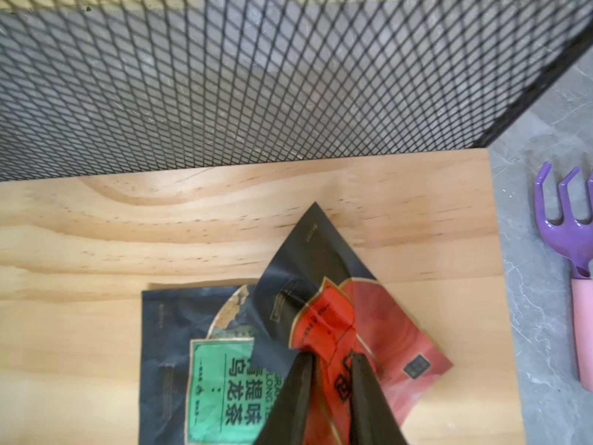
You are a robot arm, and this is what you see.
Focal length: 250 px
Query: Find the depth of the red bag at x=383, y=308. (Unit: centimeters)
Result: 10.1 cm
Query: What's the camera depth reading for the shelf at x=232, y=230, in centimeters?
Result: 12.2 cm
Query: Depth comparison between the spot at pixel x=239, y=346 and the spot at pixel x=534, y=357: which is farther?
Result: The spot at pixel x=534, y=357
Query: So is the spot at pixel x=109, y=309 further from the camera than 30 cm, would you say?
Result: No
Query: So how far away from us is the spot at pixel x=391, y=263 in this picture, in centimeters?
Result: 10.6 cm
